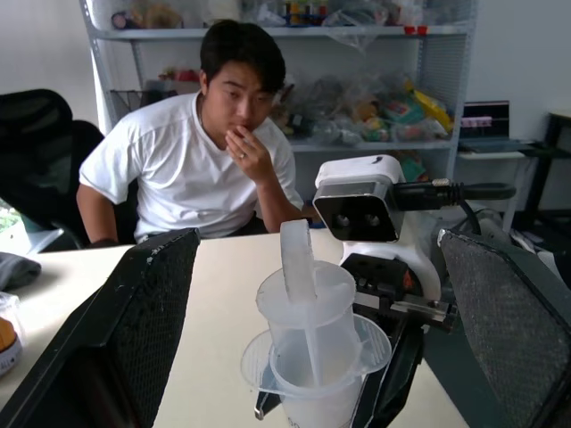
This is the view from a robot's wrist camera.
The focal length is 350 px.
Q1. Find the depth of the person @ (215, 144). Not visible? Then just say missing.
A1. ~0.887 m

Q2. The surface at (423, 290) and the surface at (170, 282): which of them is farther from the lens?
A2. The surface at (423, 290)

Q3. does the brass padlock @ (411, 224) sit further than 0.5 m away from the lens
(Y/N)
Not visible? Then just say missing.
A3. missing

